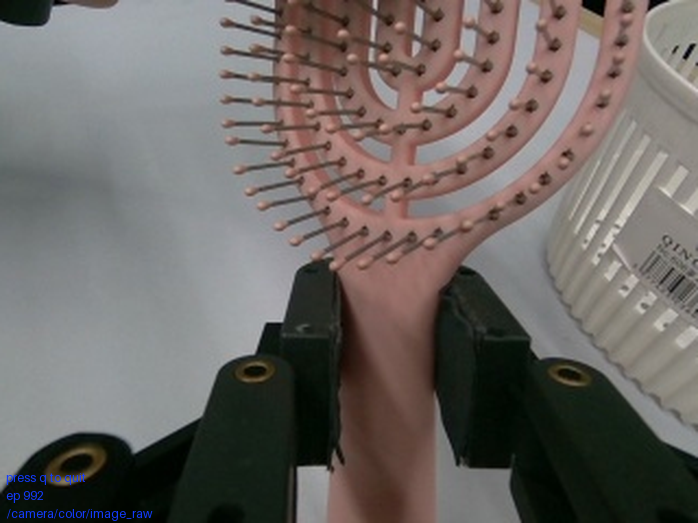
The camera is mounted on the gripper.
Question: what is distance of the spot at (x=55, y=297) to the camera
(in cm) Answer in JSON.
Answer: {"value_cm": 19.4}

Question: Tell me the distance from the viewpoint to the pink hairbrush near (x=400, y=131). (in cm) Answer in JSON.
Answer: {"value_cm": 7.8}

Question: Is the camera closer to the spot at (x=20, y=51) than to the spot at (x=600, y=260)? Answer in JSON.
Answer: {"value": false}

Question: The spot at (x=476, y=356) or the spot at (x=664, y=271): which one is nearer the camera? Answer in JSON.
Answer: {"value": "spot at (x=476, y=356)"}

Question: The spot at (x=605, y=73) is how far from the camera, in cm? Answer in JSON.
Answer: {"value_cm": 6.6}

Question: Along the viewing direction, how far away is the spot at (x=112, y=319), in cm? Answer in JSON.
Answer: {"value_cm": 18.8}

